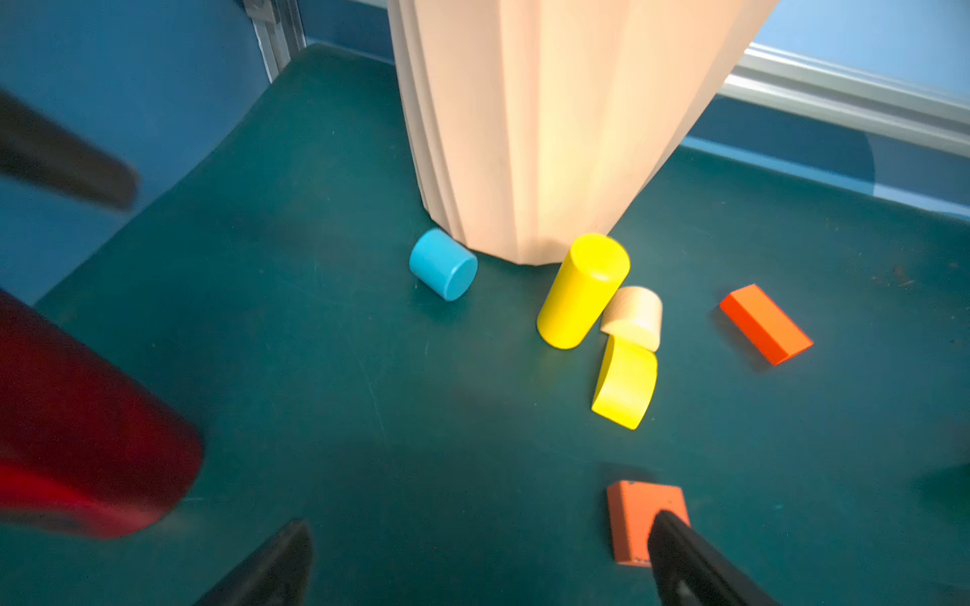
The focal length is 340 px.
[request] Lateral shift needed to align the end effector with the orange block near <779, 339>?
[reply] Right 18.6 centimeters
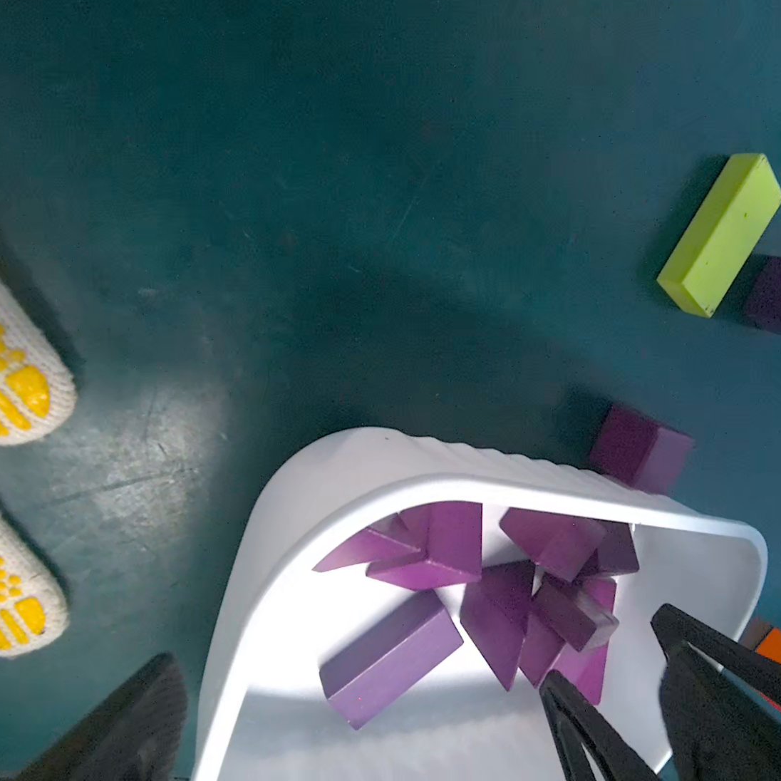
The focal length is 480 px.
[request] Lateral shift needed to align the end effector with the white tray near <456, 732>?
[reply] Right 1.8 centimeters
